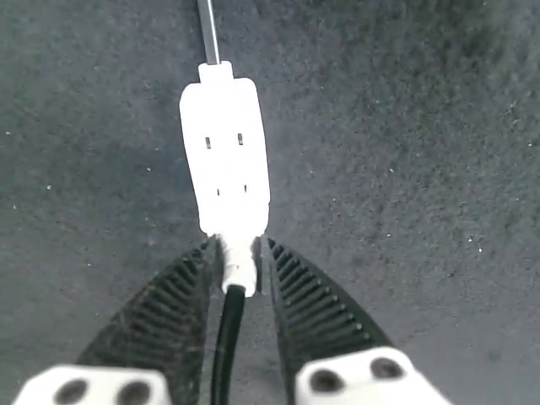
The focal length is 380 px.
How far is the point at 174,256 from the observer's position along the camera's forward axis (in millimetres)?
186

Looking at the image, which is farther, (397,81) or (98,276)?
(98,276)

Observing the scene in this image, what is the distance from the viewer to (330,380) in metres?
0.077

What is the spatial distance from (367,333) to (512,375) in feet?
0.888

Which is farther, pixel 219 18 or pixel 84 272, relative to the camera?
pixel 84 272

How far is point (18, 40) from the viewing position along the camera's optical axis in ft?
0.425

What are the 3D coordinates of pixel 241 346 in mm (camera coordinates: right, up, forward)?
(-14, -88, 227)

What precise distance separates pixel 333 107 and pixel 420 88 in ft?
0.116

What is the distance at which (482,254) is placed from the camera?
209 mm

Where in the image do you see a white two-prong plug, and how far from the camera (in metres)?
(238,268), 0.129 metres

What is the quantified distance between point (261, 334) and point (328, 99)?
142 millimetres

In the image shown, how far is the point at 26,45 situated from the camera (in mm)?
131

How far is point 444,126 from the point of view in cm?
16.4

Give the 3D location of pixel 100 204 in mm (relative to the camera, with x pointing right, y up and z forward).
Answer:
(-71, -3, 166)

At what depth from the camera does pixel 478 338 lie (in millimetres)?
251

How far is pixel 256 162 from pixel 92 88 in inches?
2.59

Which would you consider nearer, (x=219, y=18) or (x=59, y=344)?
(x=219, y=18)

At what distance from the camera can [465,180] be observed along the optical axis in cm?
18.0

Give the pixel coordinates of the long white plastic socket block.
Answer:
(225, 152)
